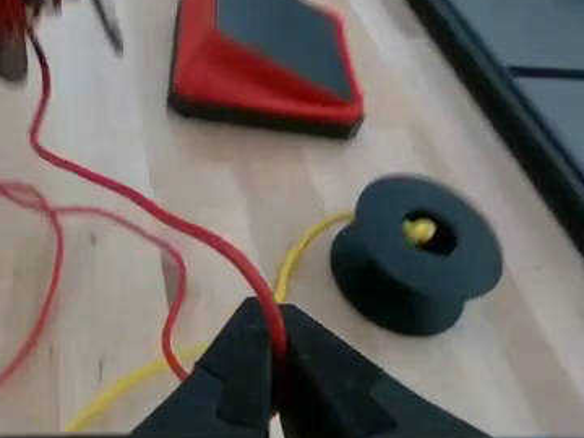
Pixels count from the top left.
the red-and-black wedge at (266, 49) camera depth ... 11.1 in
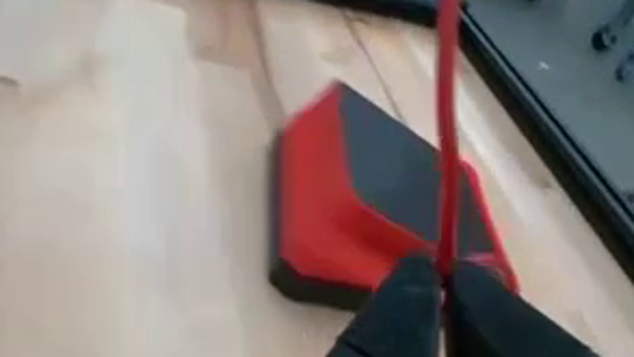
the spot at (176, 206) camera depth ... 12.2 in
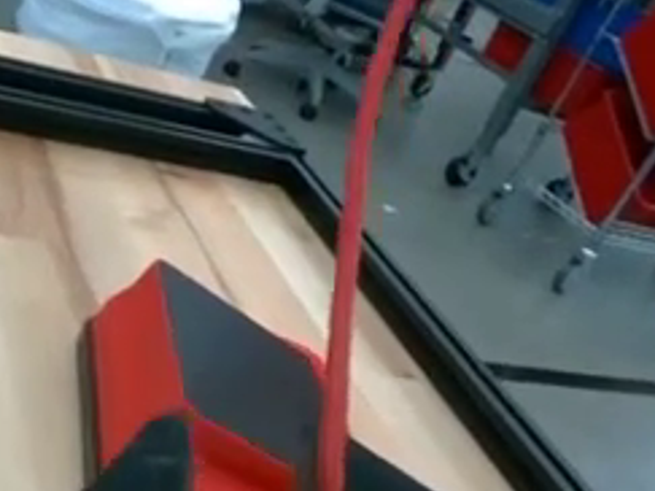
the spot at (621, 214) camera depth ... 119.4 in
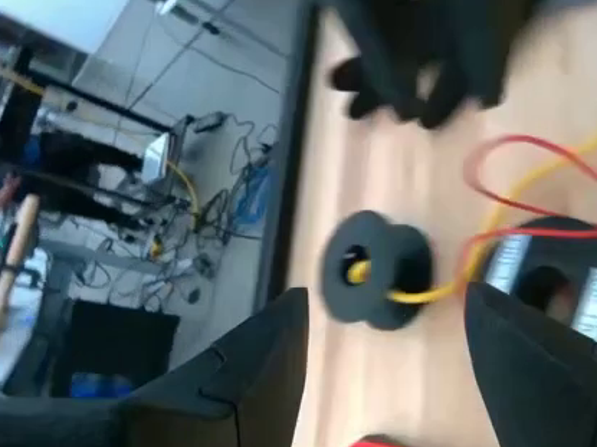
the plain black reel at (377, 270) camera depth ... 10.1 in
